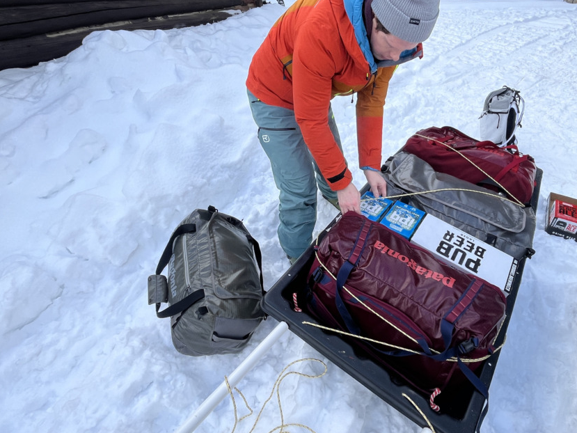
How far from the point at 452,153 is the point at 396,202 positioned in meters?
0.69

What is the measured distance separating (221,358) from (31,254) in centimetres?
140

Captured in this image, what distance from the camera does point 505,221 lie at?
6.34 ft

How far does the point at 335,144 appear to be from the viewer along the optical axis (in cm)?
159

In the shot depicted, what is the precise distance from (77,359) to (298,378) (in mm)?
1174

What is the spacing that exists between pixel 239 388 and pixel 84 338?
0.92 meters

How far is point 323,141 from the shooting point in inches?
63.9

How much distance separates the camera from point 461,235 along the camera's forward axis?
1.81 m

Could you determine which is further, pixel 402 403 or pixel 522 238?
pixel 522 238

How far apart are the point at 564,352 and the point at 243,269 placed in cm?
184

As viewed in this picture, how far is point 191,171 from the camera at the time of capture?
2.95m

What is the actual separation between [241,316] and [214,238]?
46 centimetres

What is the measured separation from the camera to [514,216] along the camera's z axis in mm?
1944

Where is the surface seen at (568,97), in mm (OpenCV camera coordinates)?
(3691, -1562, 4126)

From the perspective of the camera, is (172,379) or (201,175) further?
(201,175)

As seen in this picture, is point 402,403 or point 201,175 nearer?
point 402,403

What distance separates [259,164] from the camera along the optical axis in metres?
3.23

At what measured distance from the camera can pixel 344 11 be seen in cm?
138

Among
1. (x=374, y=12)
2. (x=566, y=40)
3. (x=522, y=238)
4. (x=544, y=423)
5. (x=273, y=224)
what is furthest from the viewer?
(x=566, y=40)

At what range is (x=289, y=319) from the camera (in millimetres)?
1638

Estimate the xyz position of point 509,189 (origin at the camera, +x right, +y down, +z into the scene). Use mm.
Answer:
(1447, -181, 2103)

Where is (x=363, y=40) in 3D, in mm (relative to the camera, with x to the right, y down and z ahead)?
(317, -733, 1380)

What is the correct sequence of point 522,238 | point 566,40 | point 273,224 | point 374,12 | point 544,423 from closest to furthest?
1. point 374,12
2. point 544,423
3. point 522,238
4. point 273,224
5. point 566,40
